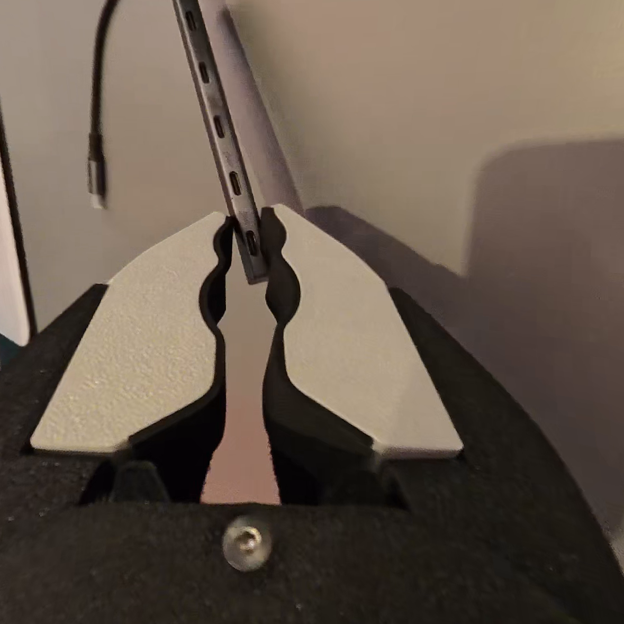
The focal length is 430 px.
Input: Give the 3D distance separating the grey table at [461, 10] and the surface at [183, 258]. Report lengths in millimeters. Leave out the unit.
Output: 108
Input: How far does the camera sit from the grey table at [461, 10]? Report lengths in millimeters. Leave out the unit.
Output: 119
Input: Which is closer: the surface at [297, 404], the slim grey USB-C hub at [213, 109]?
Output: surface at [297, 404]
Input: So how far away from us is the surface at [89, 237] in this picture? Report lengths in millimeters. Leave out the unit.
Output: 265
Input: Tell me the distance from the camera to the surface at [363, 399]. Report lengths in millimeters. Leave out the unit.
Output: 76
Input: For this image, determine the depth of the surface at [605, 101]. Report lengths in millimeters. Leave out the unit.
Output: 113
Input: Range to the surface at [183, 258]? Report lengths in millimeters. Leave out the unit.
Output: 99
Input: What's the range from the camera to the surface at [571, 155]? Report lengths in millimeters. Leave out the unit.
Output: 121
